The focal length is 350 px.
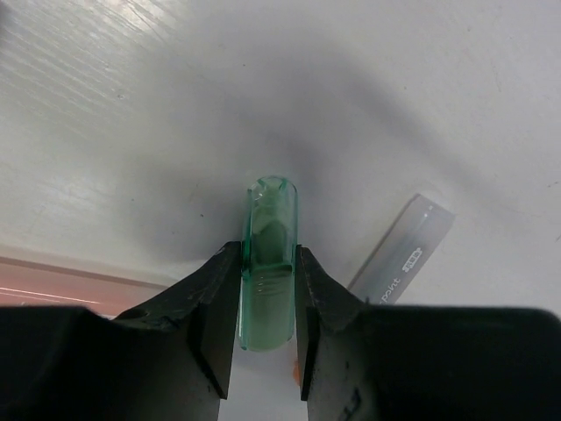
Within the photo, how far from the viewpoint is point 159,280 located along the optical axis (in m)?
0.146

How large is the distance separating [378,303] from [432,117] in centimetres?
8.7

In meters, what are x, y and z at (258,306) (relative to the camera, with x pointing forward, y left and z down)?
(0.137, 0.009, 0.037)

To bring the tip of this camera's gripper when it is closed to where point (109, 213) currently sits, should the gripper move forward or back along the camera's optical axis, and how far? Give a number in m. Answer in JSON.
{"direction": "back", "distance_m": 0.020}

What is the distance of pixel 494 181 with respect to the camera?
166 millimetres

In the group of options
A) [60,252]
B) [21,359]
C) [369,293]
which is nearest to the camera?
[21,359]

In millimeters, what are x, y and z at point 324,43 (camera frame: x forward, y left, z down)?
(122, -16, -61)

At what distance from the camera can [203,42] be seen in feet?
0.372

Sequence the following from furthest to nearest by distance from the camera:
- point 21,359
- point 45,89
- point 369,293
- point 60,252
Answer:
point 369,293
point 60,252
point 45,89
point 21,359

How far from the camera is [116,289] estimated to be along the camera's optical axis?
0.137 metres

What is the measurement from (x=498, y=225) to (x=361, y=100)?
10.7 centimetres

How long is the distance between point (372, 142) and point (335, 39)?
0.139 feet

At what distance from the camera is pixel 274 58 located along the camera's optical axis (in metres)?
0.121

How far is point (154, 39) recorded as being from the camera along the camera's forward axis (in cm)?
11.0

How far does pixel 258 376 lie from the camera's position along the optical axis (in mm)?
184

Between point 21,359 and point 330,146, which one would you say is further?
point 330,146

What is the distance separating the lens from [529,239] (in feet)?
0.618

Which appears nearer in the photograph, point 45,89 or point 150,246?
point 45,89

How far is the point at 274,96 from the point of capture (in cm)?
12.6

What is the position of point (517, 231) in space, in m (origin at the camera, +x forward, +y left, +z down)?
(0.184, -0.128, 0.010)

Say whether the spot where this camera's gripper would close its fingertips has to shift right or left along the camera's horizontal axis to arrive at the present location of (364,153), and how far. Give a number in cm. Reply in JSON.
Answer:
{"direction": "right", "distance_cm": 4.1}

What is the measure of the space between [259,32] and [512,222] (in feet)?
0.521

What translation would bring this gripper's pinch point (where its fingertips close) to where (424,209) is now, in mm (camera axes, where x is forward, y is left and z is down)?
(6, -71, -19)

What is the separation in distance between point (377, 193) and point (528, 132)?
7.8 centimetres

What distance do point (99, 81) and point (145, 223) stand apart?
0.174 ft

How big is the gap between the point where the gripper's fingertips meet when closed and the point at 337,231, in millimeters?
34

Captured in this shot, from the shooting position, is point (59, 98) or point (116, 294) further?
point (116, 294)
